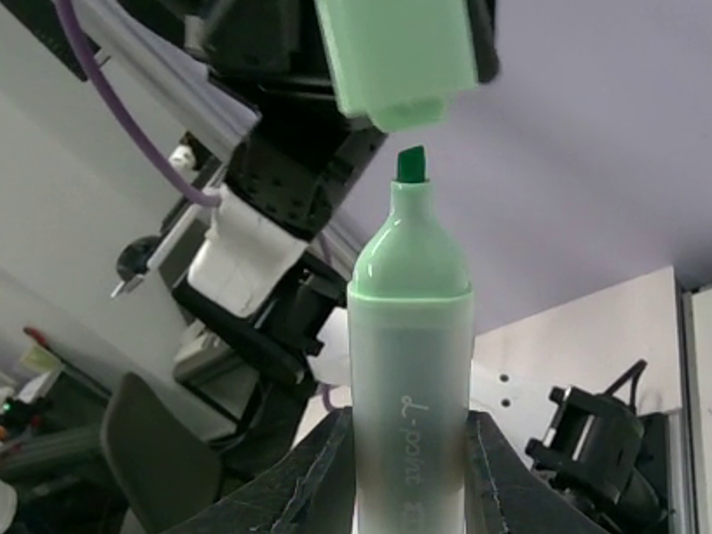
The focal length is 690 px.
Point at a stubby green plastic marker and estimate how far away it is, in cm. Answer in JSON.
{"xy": [409, 288], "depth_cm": 12.8}
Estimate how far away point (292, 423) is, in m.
2.63
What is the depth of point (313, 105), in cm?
30.9
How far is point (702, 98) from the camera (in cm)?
60.8
